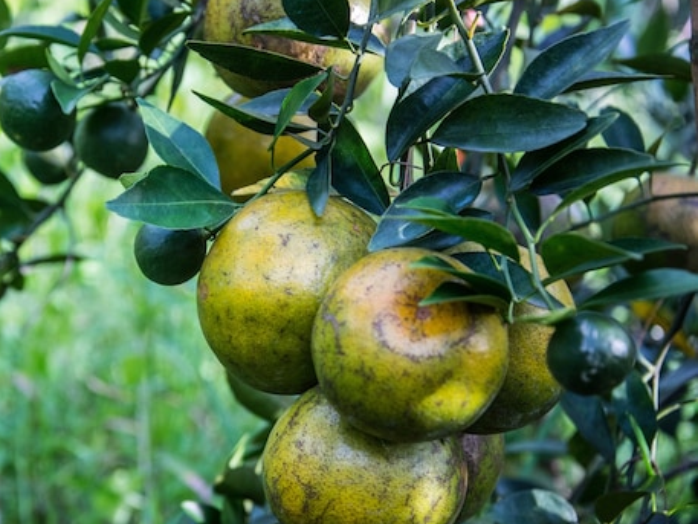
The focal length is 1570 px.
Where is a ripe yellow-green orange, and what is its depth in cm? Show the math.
Position in the image: (359, 485)
Endpoints: (263, 456), (457, 514)
Size in pixels = sqrt((457 - 263)^2 + (514 - 456)^2) = 202 px
Real size: about 7.3 cm
Depth = focal length * real size / size in pixels = 1570 * 7.3 / 202 = 56.7 cm
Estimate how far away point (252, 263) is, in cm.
57.0
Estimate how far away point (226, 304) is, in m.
0.576
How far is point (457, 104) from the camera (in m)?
0.601
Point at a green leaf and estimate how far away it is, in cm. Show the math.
Position in the image: (507, 124)
Endpoints: (433, 133), (585, 119)
Size in pixels = sqrt((585 - 433)^2 + (133 - 119)^2) = 153 px
Real size: about 5.7 cm
Depth = focal length * real size / size in pixels = 1570 * 5.7 / 153 = 58.5 cm
